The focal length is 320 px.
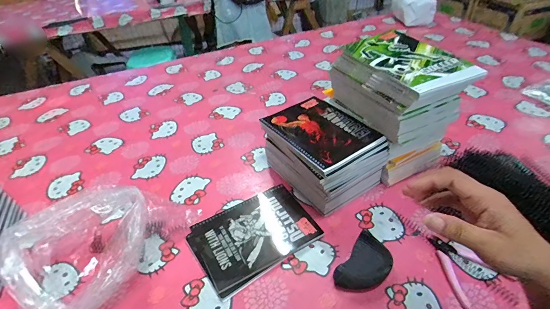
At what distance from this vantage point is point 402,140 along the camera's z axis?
54.5cm

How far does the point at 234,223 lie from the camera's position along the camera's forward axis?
0.577 meters

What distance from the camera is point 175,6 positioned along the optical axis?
1.948 metres

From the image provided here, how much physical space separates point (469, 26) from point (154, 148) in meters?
1.330

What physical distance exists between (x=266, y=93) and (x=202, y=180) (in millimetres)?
406

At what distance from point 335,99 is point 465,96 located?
1.430 ft

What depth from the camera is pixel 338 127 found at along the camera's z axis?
60.4 centimetres

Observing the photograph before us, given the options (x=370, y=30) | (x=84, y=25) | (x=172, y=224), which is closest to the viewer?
(x=172, y=224)

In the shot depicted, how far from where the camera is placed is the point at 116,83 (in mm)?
1117

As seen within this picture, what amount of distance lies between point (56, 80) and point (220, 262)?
213.8 centimetres

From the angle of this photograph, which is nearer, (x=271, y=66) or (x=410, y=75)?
(x=410, y=75)

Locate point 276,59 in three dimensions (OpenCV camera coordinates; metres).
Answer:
(0.007, -0.342, 1.156)

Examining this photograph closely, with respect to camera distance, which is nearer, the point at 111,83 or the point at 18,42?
the point at 111,83

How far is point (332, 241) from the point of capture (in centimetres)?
53.7

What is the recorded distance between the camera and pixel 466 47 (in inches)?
48.00

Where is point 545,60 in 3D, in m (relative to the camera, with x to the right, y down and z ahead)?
(0.862, -0.300, 0.989)

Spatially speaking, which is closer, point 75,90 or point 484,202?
point 484,202

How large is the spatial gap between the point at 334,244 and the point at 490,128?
533 mm

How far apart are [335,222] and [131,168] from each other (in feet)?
1.578

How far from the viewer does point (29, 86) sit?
2068mm

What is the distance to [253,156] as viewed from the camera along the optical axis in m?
0.738

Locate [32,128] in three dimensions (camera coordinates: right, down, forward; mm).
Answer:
(-679, -74, 913)

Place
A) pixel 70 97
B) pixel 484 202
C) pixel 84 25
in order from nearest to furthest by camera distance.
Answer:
pixel 484 202
pixel 70 97
pixel 84 25
